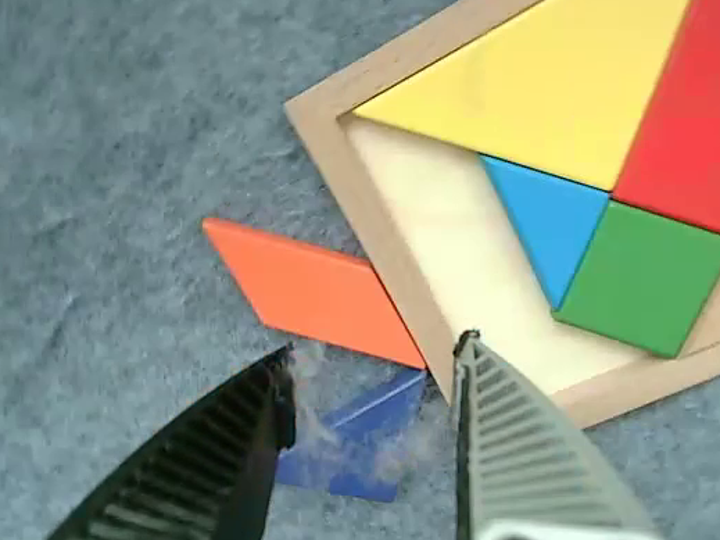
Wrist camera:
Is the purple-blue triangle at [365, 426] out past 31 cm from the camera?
No.

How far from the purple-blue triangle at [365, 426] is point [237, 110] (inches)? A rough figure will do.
4 in.

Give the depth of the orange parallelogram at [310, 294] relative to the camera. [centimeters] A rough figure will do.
17 cm.

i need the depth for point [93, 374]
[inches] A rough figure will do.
8 in.

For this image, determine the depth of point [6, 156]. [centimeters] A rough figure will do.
17 cm.

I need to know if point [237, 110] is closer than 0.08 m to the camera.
No.

